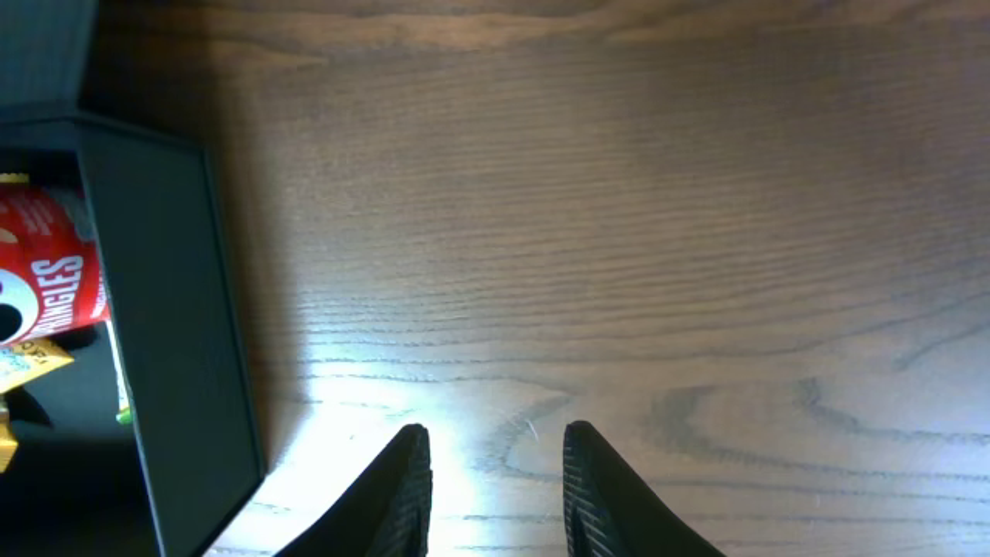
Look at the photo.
Question: Would the centre of the photo get closer to the lid if the lid were nudged slightly rightward?
Answer: Yes

Question: If the gripper must move toward the lid, should it shift right or left in this view?
Answer: Left

